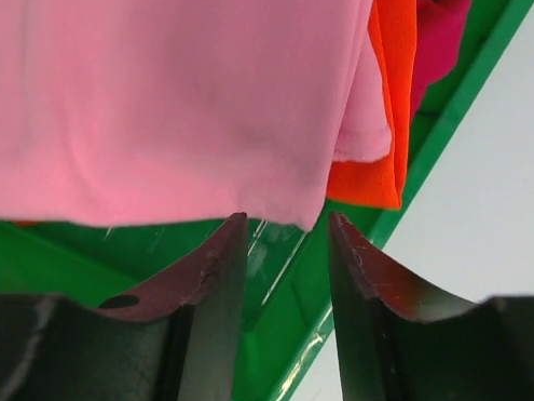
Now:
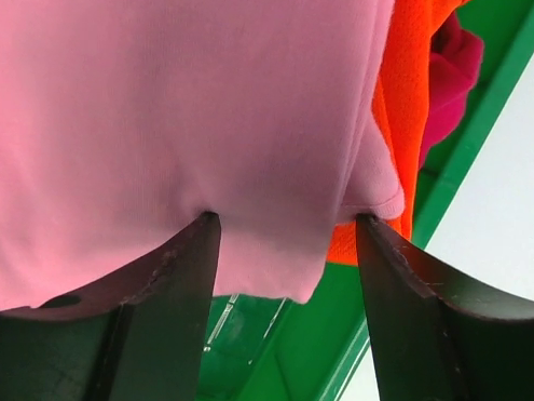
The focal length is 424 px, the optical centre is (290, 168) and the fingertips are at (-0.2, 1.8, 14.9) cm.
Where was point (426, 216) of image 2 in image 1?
[424, 155]
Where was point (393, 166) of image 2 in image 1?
[384, 101]
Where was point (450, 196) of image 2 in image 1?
[447, 136]
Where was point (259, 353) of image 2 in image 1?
[276, 286]
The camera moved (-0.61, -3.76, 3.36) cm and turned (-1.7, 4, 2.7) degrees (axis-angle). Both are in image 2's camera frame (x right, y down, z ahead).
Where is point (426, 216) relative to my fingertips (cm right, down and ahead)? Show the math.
In image 1: (424, 155)
Lens distortion: small
Without the rotation = (424, 155) rotated by (1.7, -4, -2.7) degrees = (391, 137)
Disparity in y = 137 - 216 = -79 px
Pixels from centre = 137 - 168 = -31 px
Depth = (focal length · move down - pixels from centre · move ahead) / disparity = (424 · (-3.76) - (-31) · 3.36) / (-79) = (-1594.24 - (-104.16)) / (-79) = -1490.08 / (-79) = 18.9 cm
Right of the camera = (x - centre x) · depth / focal length = (426 - 290) · 18.9 / 424 = 6.1 cm
Down from the camera = (y - centre y) · depth / focal length = (216 - 168) · 18.9 / 424 = 2.1 cm
From the fingertips = (right, down, depth) - fingertips = (6.1, 2.1, 18.9) - (-0.2, 1.8, 14.9) = (6.3, 0.3, 4.0) cm
Between the fingers? no
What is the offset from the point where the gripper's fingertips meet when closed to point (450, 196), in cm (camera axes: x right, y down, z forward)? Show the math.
In image 1: (447, 136)
Lens distortion: small
Without the rotation = (447, 136) rotated by (1.7, -4, -2.7) degrees = (413, 118)
Disparity in y = 118 - 196 = -78 px
Pixels from centre = 118 - 168 = -50 px
Depth = (focal length · move down - pixels from centre · move ahead) / disparity = (424 · (-3.76) - (-50) · 3.36) / (-78) = (-1594.24 - (-168)) / (-78) = -1426.24 / (-78) = 18.3 cm
Right of the camera = (x - centre x) · depth / focal length = (450 - 290) · 18.3 / 424 = 6.9 cm
Down from the camera = (y - centre y) · depth / focal length = (196 - 168) · 18.3 / 424 = 1.2 cm
From the fingertips = (right, down, depth) - fingertips = (6.9, 1.2, 18.3) - (-0.2, 1.8, 14.9) = (7.1, -0.6, 3.4) cm
Between the fingers? no
